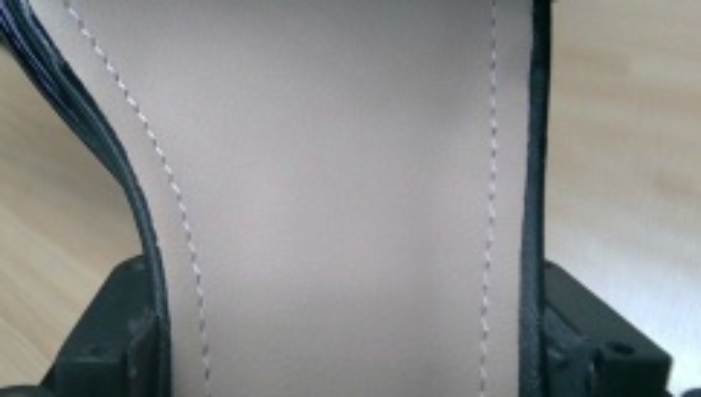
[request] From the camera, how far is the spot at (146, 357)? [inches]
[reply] 2.8 inches
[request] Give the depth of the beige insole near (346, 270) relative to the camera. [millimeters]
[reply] 78 millimeters
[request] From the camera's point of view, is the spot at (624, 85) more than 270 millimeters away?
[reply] Yes
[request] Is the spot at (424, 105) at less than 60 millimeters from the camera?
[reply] No
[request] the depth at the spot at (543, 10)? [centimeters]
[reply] 8.7 centimeters
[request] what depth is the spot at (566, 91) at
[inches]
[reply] 13.6 inches
